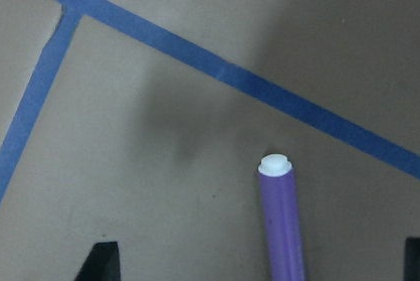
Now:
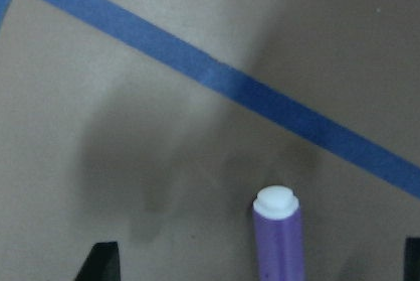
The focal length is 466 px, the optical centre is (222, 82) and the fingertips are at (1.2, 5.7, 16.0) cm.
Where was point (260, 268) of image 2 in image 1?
[265, 216]
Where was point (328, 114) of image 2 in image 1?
[311, 99]
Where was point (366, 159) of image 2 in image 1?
[342, 132]
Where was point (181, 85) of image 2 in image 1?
[201, 80]
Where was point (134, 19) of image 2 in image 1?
[166, 33]
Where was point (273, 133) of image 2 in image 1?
[271, 115]
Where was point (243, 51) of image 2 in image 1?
[246, 54]
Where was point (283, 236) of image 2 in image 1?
[282, 192]
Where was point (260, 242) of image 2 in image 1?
[264, 196]
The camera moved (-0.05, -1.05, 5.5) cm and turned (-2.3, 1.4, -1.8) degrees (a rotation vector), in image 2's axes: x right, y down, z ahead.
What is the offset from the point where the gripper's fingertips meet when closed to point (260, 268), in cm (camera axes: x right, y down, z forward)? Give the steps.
Same point in image 1: (265, 216)
Lens distortion: small
Without the rotation = (265, 216) rotated by (2.3, -1.4, 1.8) degrees = (249, 197)
Disparity in y = 197 - 268 = -71 px
Pixels from centre = 197 - 82 = 115 px
Depth = (focal length * move down - pixels from centre * move ahead) / disparity = (466 * (-1.05) - 115 * 5.5) / (-71) = (-489.3 - 632.5) / (-71) = -1121.8 / (-71) = 15.8 cm
Right of the camera = (x - centre x) * depth / focal length = (260 - 222) * 15.8 / 466 = 1.3 cm
Down from the camera = (y - centre y) * depth / focal length = (268 - 82) * 15.8 / 466 = 6.3 cm
From the fingertips = (right, down, depth) - fingertips = (1.3, 6.3, 15.8) - (1.2, 5.7, 16.0) = (0.1, 0.6, -0.2) cm
Between the fingers? yes
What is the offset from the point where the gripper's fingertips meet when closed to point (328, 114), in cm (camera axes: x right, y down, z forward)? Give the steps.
Same point in image 1: (311, 99)
Lens distortion: small
Without the rotation = (311, 99) rotated by (2.3, -1.4, 1.8) degrees = (299, 83)
Disparity in y = 83 - 114 = -31 px
Pixels from centre = 83 - 82 = 1 px
Depth = (focal length * move down - pixels from centre * move ahead) / disparity = (466 * (-1.05) - 1 * 5.5) / (-31) = (-489.3 - 5.5) / (-31) = -494.8 / (-31) = 16.0 cm
Right of the camera = (x - centre x) * depth / focal length = (328 - 222) * 16.0 / 466 = 3.6 cm
Down from the camera = (y - centre y) * depth / focal length = (114 - 82) * 16.0 / 466 = 1.1 cm
From the fingertips = (right, down, depth) - fingertips = (3.6, 1.1, 16.0) - (1.2, 5.7, 16.0) = (2.4, -4.6, 0.0) cm
Between the fingers? no
